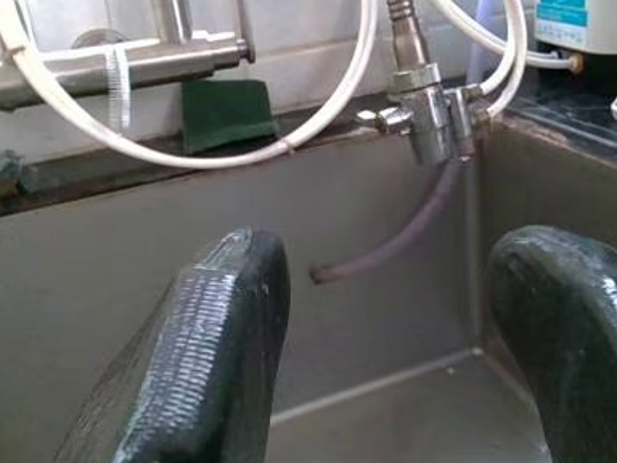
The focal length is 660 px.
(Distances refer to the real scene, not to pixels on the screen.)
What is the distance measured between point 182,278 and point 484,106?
0.32 metres

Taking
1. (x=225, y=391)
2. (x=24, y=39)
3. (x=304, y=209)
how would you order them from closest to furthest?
(x=225, y=391) < (x=24, y=39) < (x=304, y=209)

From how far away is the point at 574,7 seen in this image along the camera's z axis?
41.7 centimetres

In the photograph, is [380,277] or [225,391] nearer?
[225,391]

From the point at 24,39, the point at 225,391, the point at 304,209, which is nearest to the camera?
the point at 225,391

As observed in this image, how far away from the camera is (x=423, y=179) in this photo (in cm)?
47.2

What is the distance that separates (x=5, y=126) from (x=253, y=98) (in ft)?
0.53

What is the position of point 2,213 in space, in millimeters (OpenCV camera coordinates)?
(-184, -11, 393)

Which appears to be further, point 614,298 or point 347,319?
point 347,319

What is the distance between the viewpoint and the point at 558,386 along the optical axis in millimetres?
81

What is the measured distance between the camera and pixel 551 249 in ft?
0.28

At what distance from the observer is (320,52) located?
1.568ft

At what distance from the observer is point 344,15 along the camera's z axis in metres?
0.47

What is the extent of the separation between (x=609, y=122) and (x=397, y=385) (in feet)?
0.88

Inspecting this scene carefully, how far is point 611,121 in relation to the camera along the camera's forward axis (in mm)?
369

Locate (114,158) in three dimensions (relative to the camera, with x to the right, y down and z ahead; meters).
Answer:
(-0.130, -0.049, 0.436)

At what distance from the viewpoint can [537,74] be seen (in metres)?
0.47

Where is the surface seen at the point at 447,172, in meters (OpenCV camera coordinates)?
(0.104, -0.043, 0.468)

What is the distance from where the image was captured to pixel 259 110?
45.0cm

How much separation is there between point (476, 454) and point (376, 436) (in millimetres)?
74

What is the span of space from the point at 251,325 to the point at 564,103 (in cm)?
39.4

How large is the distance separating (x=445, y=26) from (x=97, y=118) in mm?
248
